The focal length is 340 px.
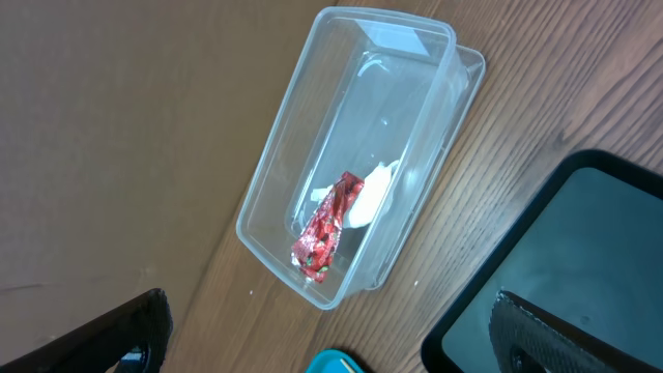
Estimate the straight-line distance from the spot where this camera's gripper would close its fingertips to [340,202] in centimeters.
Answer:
31.7

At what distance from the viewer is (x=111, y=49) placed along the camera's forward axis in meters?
0.36

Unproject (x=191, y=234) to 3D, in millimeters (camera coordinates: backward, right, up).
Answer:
(-577, -237, -86)

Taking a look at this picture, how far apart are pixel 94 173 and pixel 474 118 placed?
0.46m

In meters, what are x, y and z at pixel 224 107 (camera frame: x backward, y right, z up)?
(-0.494, -0.154, 0.114)

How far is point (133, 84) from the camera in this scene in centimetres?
39.4

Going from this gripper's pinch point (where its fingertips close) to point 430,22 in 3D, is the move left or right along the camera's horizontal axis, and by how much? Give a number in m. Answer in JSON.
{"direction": "right", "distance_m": 0.099}

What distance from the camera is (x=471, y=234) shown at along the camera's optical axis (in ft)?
1.23

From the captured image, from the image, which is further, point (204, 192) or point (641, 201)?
point (204, 192)

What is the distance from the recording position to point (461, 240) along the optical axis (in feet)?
1.25

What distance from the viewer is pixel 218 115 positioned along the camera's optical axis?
494 millimetres

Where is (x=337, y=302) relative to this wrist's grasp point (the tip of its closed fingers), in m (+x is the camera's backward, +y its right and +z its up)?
(-0.256, 0.009, -0.088)

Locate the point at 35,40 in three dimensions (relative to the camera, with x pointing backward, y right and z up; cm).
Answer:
(-31.8, -28.0, 13.8)

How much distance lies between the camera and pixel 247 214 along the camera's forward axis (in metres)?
0.45

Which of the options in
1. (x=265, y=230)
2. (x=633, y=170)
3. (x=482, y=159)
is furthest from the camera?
(x=265, y=230)

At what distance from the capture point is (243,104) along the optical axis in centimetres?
51.5

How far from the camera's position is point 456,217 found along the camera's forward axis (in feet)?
1.27

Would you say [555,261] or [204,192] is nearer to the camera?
[555,261]

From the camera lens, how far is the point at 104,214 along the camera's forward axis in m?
0.45

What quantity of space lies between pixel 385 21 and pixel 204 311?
584 millimetres

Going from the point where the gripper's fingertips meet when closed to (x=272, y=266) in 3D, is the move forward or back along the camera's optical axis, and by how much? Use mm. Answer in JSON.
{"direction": "forward", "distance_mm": 307}

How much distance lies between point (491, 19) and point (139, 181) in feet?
1.62

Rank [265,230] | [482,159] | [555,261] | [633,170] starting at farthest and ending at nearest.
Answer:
1. [265,230]
2. [482,159]
3. [555,261]
4. [633,170]

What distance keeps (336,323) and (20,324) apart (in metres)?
0.42

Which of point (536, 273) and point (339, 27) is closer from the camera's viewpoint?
point (536, 273)

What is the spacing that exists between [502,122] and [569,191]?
3.79 inches

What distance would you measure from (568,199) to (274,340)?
445 mm
